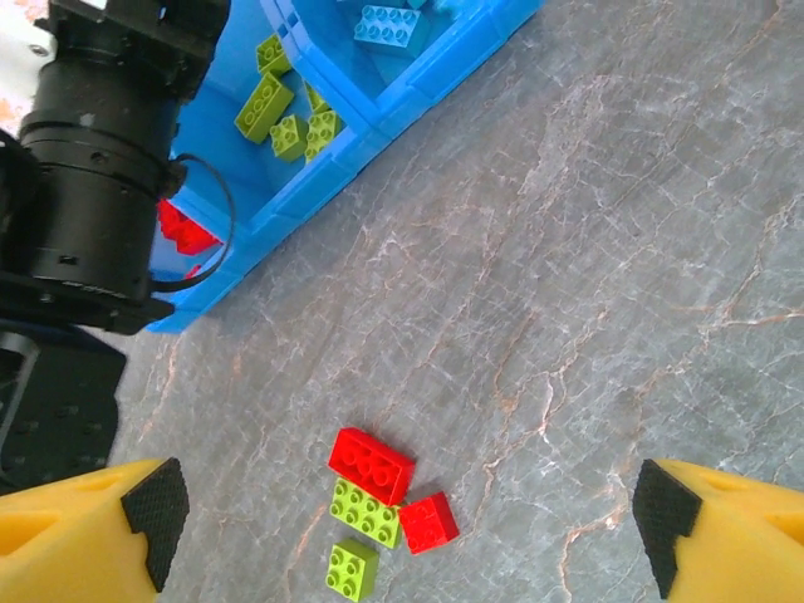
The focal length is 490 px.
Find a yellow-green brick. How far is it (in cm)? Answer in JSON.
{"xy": [269, 101], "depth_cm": 48.7}
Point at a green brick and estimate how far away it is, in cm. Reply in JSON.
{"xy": [356, 508], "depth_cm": 38.1}
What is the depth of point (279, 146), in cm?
46.5
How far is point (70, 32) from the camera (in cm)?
20.6
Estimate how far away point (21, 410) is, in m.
0.176
